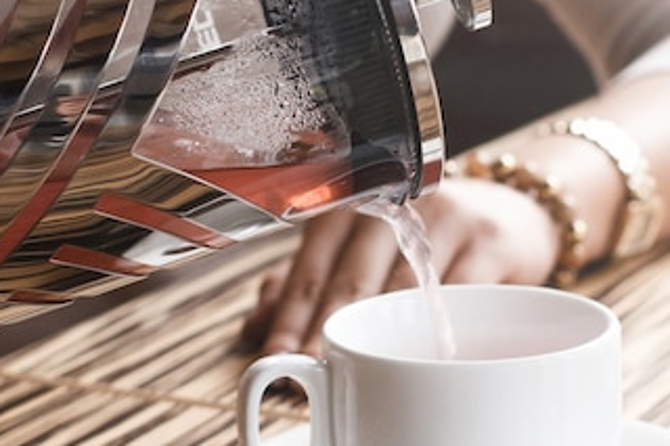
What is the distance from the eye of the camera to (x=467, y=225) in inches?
35.6

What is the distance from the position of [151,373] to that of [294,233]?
0.30 meters

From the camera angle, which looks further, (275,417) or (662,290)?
(662,290)

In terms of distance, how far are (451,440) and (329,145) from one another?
113 mm

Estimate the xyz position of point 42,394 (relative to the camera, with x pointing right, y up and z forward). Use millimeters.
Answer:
(-144, -85, 821)

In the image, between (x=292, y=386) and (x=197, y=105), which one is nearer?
(x=197, y=105)

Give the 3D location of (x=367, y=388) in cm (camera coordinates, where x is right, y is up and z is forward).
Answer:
(1, -6, 59)

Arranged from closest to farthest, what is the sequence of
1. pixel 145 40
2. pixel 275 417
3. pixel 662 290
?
pixel 145 40, pixel 275 417, pixel 662 290

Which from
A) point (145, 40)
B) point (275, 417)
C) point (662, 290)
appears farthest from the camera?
point (662, 290)

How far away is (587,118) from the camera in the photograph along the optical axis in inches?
40.6

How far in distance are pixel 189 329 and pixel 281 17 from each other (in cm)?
39

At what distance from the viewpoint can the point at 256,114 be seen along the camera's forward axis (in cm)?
53

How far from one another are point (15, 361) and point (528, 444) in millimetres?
379

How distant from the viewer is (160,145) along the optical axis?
1.74ft

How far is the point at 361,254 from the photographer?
89cm

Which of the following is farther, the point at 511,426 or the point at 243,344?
the point at 243,344

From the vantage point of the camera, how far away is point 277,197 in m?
0.55

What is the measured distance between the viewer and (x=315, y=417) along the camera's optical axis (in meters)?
0.61

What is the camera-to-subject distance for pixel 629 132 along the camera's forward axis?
102cm

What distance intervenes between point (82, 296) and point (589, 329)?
193 millimetres

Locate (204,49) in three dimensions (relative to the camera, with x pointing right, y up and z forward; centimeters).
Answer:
(-4, 6, 53)

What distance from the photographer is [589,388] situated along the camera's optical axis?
0.58 meters

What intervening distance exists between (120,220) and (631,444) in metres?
0.25
